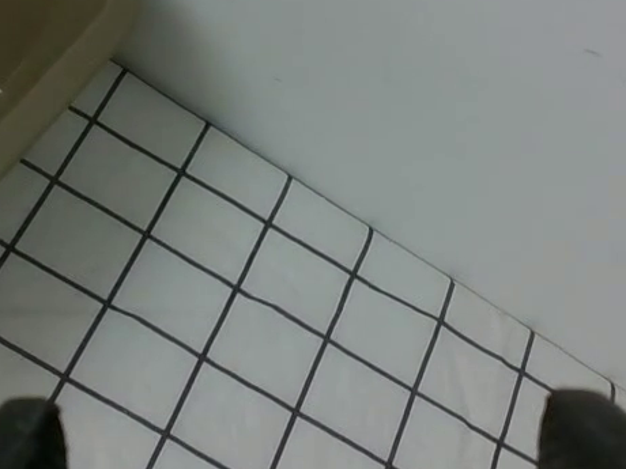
lens-to-spot at pixel (41, 152) distance = 54.7 cm
line length the spot at pixel (539, 143) to the spot at pixel (131, 371) = 19.6 cm
the spot at pixel (540, 386) z distance from camera = 60.0 cm
the spot at pixel (121, 231) depth estimate = 54.6 cm
the spot at pixel (539, 143) depth from viewpoint = 52.3 cm
camera depth of the spot at pixel (241, 254) = 56.6 cm
